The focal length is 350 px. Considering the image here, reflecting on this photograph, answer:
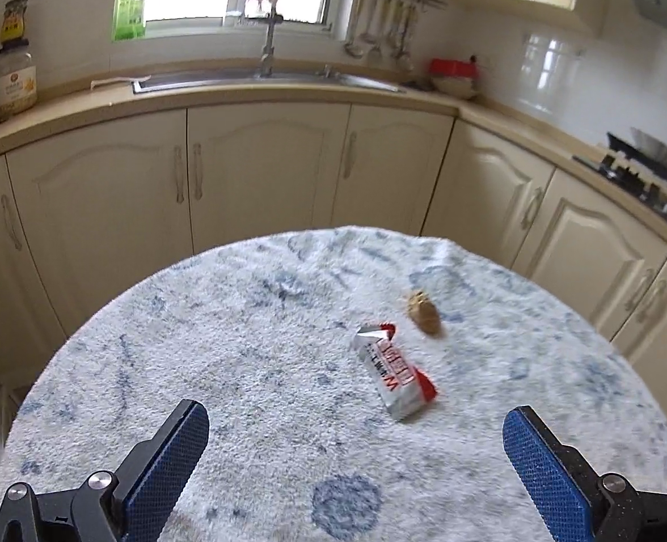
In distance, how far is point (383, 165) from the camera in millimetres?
1087

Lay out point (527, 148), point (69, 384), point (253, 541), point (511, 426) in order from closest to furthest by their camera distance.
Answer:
point (511, 426) < point (253, 541) < point (69, 384) < point (527, 148)

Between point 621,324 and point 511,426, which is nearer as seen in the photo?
point 511,426

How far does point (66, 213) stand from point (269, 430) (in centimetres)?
77.2

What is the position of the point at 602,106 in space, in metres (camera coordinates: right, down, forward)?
(1.084, -0.724, 1.064)

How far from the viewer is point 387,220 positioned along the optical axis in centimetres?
124.1

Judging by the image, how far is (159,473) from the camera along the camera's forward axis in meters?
0.075

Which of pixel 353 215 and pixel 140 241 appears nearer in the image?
pixel 140 241

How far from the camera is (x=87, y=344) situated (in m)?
0.234

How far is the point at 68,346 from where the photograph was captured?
22.9cm

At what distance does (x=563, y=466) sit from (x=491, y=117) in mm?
1280

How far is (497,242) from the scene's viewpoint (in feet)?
3.589

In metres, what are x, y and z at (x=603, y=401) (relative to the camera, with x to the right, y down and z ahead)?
(0.250, 0.115, 0.248)

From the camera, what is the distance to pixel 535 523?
0.160m

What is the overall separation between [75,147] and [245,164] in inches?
16.75

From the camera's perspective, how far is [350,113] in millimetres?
917

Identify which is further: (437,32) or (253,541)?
(437,32)

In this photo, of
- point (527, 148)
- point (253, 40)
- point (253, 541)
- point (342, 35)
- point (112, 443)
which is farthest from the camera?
point (342, 35)

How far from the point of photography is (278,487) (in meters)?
0.176

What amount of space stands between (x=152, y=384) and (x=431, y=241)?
33.6 cm

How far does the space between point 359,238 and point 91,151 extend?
64.1 cm

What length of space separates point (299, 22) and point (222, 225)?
0.996 meters

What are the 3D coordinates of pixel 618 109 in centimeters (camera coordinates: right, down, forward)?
(112.5, -70.4, 100.1)
